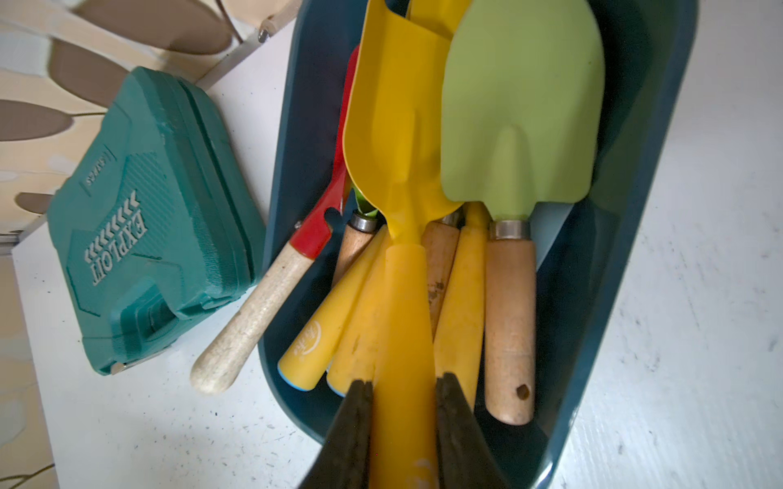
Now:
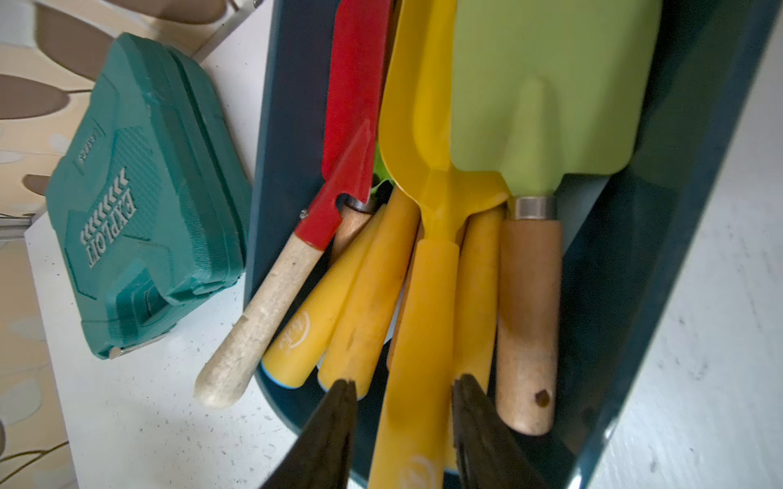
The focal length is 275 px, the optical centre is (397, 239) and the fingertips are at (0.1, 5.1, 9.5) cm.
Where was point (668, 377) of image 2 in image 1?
[629, 371]
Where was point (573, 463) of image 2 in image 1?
[544, 449]
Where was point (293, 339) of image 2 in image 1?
[306, 346]
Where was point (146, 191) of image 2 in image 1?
[158, 213]
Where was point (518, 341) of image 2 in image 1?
[501, 343]
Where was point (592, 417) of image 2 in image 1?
[560, 407]
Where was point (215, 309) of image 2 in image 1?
[218, 322]
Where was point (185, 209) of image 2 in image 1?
[198, 230]
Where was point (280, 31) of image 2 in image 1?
[296, 71]
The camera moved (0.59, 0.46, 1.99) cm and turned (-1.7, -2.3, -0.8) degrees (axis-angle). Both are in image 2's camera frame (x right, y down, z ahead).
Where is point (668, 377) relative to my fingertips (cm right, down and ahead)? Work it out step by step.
Match in image 1: (629, 371)
Lens distortion: small
With the camera's turn undone = (629, 371) rotated by (1.7, 2.3, 0.8) degrees = (643, 369)
Shift in x = 643 - 668 = -25 px
Pixels from centre = 643 - 397 = 246 px
Depth = (focal length * move right - pixels from centre * move ahead) / shift = (275 * 0.59 - 246 * 1.99) / (-25) = (162.25 - 489.54) / (-25) = -327.29 / (-25) = 13.1 cm
Right of the camera: about 13.0 cm
Down from the camera: about 6.2 cm
Offset = (right, down, depth) - fingertips = (13.0, 6.2, 13.1) - (0.1, 5.1, 9.5) = (12.9, 1.1, 3.6) cm
Between the fingers? no
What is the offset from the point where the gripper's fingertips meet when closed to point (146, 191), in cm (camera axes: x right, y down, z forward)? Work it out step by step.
Match in image 1: (158, 213)
Lens distortion: small
With the camera's turn undone = (158, 213) rotated by (1.7, 2.3, 0.8) degrees = (176, 203)
Shift in x = 176 - 146 = 30 px
Pixels from centre = 176 - 397 = -221 px
Depth = (focal length * move right - pixels from centre * move ahead) / shift = (275 * 0.59 - (-221) * 1.99) / 30 = (162.25 - (-439.79)) / 30 = 602.04 / 30 = 20.1 cm
Right of the camera: about -18.5 cm
Down from the camera: about -3.2 cm
Offset = (right, down, depth) - fingertips = (-18.5, -3.2, 20.1) - (0.1, 5.1, 9.5) = (-18.6, -8.3, 10.6) cm
Between the fingers? no
